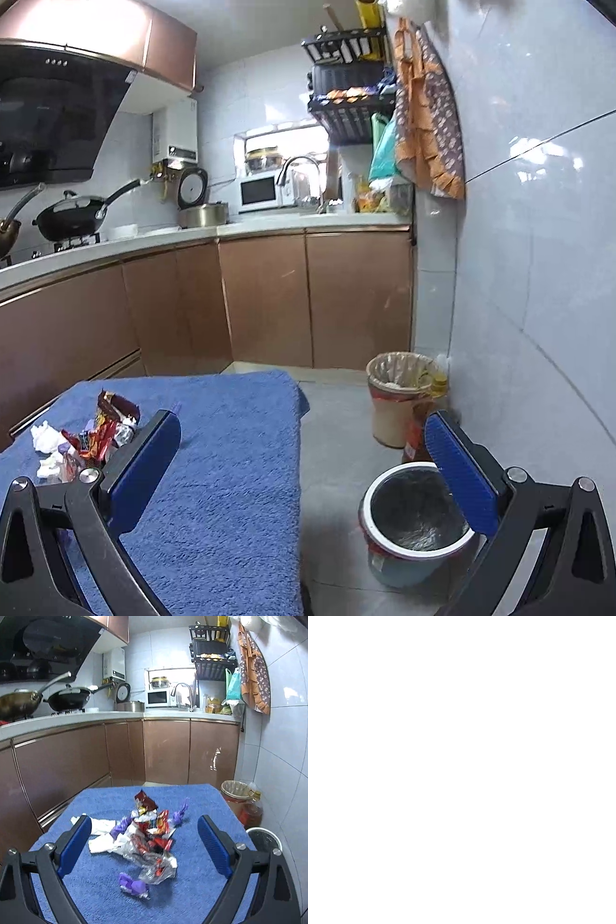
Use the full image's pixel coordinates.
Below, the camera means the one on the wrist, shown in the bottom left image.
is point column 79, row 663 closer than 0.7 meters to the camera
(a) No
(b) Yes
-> a
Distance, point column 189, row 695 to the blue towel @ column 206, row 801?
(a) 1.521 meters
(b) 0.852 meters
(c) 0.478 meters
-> a
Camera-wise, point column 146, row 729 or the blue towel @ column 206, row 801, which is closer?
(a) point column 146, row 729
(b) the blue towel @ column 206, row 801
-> b
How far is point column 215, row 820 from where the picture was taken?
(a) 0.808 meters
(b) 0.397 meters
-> b
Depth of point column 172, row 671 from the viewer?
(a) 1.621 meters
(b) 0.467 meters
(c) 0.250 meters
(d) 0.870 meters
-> a
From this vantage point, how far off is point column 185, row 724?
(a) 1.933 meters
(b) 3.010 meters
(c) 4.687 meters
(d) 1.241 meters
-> d
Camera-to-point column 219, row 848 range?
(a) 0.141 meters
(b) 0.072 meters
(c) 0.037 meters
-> b
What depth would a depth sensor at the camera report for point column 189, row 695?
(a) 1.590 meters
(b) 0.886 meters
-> a
